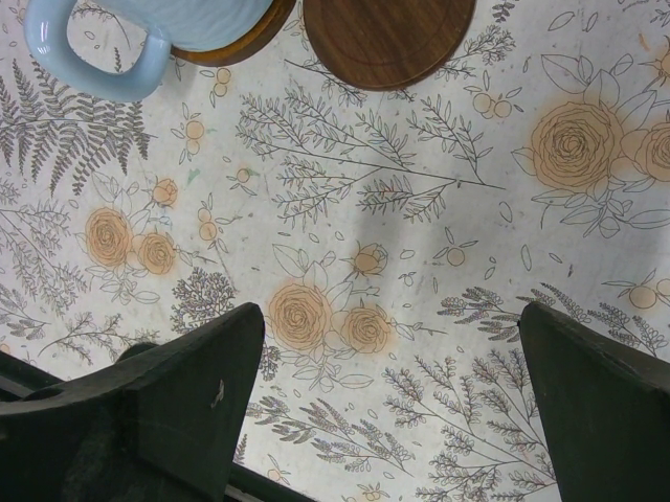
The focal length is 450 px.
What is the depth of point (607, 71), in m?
0.204
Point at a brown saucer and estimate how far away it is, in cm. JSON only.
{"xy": [384, 41], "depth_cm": 22.5}
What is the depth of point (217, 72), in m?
0.262
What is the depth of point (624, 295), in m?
0.212
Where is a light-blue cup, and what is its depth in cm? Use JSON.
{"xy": [194, 25], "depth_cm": 21.7}
